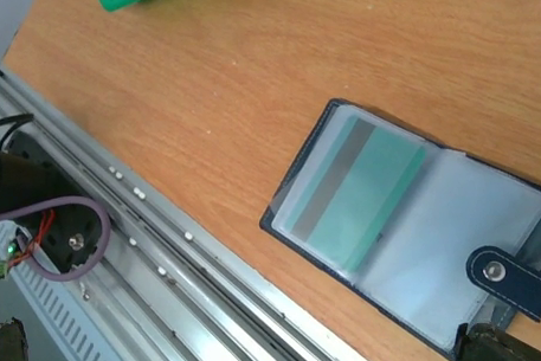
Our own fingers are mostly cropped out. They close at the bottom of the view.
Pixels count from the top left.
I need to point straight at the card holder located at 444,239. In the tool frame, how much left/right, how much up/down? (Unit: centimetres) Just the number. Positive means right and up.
11.1, -6.5

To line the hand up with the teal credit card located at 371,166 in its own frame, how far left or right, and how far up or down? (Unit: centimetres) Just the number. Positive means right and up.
7.9, -4.2

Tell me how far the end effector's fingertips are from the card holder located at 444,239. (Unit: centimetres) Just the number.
19.3

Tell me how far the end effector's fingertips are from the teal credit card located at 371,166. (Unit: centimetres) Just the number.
20.9

